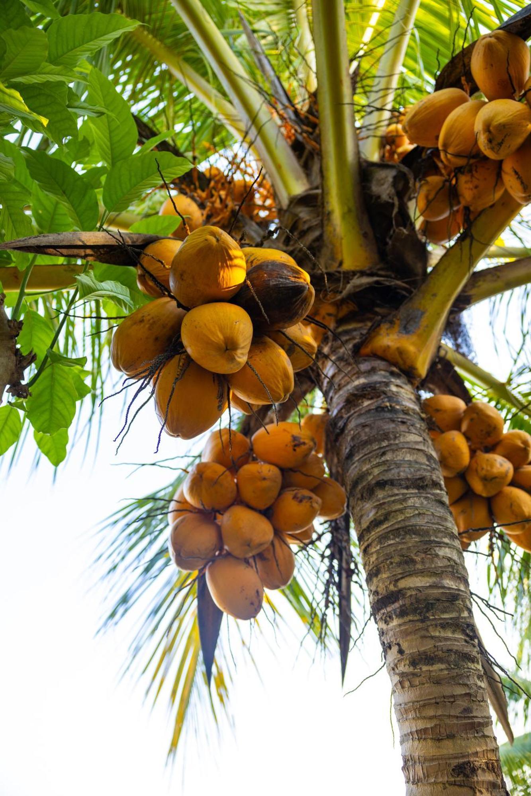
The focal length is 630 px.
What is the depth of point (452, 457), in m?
1.830
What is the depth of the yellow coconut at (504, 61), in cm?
149.1
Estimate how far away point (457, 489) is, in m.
1.888
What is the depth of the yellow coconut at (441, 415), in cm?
194.2
